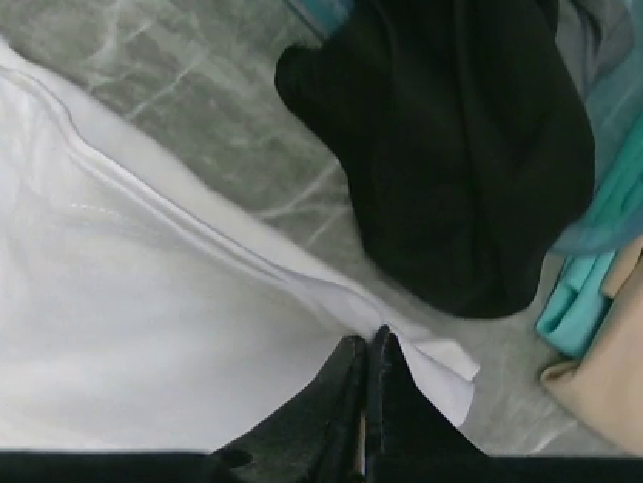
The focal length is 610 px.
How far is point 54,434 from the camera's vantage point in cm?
25.2

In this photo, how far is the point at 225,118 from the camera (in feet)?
0.939

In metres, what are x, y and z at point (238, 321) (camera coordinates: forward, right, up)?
(0.244, -0.032, -0.032)

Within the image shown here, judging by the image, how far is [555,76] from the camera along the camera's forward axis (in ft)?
0.689

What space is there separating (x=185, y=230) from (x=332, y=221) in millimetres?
103

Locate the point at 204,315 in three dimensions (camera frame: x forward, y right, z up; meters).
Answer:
(0.244, -0.045, -0.029)

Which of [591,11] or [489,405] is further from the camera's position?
[489,405]

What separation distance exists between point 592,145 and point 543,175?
0.021 metres

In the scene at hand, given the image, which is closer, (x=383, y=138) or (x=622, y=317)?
(x=383, y=138)

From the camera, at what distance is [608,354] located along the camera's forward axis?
1.163 ft

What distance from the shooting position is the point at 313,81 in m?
0.233

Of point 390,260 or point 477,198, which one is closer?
point 477,198

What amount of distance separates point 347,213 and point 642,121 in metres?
0.225

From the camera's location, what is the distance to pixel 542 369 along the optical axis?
0.392 meters

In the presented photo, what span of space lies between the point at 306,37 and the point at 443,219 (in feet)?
0.386

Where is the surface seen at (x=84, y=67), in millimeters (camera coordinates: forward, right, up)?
(261, -96, 71)

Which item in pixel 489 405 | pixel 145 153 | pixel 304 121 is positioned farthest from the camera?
pixel 489 405

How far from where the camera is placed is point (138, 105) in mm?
271

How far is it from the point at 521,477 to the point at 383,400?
0.064 m

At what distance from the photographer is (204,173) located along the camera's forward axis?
0.938 feet

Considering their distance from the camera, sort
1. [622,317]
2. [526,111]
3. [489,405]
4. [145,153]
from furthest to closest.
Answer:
1. [489,405]
2. [622,317]
3. [145,153]
4. [526,111]

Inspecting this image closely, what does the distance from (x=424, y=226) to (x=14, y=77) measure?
0.525 feet

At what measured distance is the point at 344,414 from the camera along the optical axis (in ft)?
0.299
